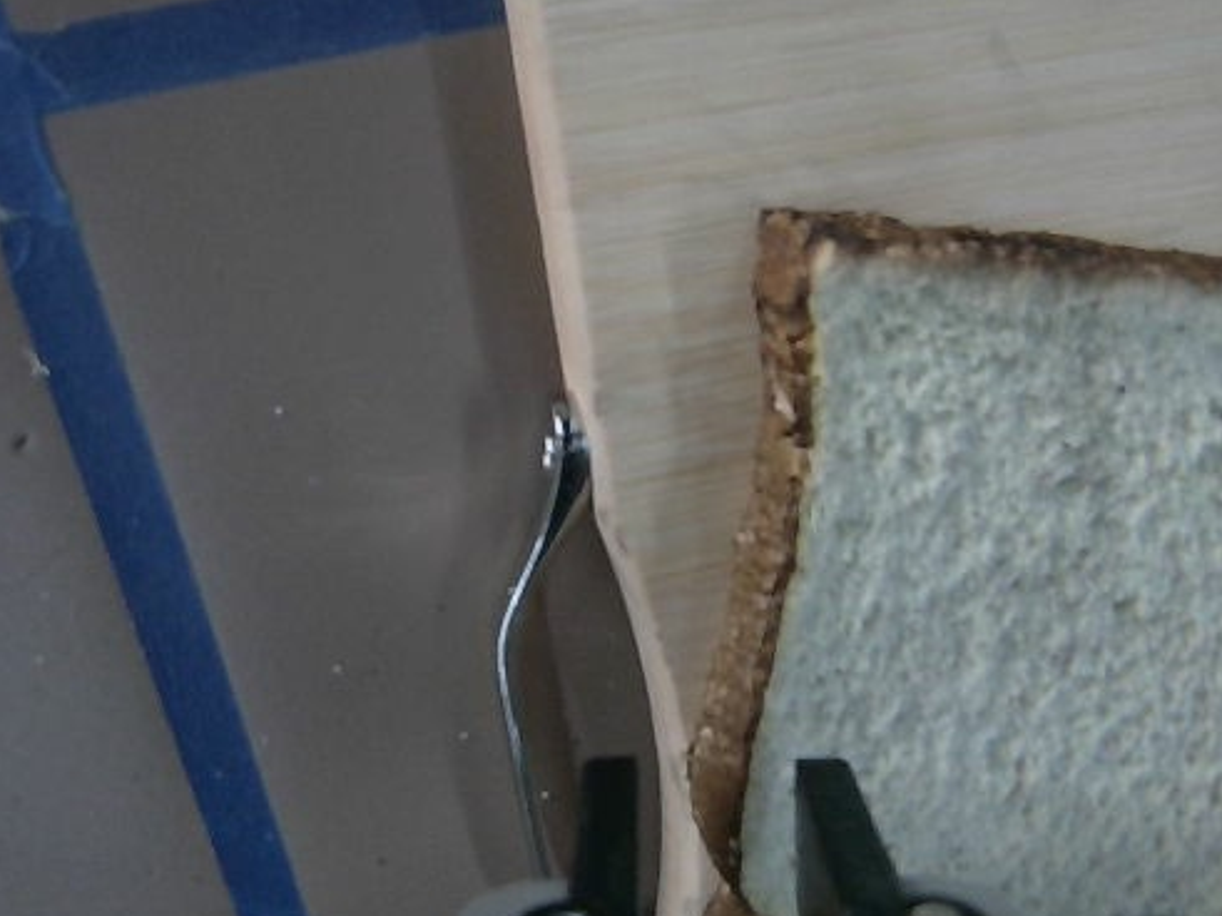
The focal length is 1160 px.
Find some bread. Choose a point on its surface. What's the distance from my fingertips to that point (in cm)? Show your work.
Where the fingertips would meet: at (717, 830), depth ≈ 16.0 cm
Bread: at (1078, 518), depth ≈ 15.7 cm
Ahead = object depth - fingertip depth = 15.7 - 16.0 = -0.3 cm
Right of the fingertips ≈ 4.9 cm
Down from the fingertips ≈ -4.3 cm
Straight-line distance = √(ahead² + right² + down²) = √((-0.3)² + 4.9² + (-4.3)²) = 6.5 cm
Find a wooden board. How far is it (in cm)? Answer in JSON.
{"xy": [1138, 41], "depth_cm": 15.9}
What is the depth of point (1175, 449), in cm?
15.8
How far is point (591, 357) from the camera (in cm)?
15.5
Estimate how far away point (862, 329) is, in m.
0.144
